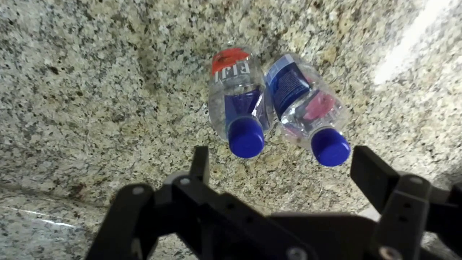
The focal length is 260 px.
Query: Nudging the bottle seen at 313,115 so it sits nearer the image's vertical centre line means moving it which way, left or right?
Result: left
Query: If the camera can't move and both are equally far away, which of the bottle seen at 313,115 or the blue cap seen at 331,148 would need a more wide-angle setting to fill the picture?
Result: the bottle
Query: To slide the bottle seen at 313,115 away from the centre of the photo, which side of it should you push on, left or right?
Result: left
